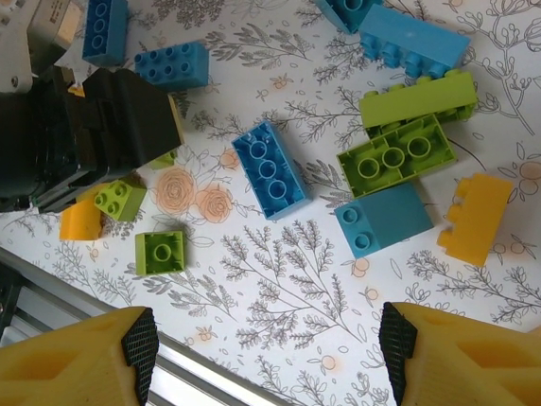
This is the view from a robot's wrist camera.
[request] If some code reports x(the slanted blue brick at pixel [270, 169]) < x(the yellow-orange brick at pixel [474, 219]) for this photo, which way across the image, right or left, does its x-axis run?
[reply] right
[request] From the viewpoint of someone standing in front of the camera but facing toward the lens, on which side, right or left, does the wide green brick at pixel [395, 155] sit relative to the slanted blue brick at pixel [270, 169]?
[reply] left
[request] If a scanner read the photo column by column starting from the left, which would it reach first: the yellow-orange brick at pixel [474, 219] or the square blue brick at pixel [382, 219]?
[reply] the square blue brick
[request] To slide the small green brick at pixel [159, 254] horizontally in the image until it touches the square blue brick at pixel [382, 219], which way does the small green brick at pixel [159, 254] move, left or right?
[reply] right
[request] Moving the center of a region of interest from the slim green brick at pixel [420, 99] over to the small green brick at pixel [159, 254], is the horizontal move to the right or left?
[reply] left
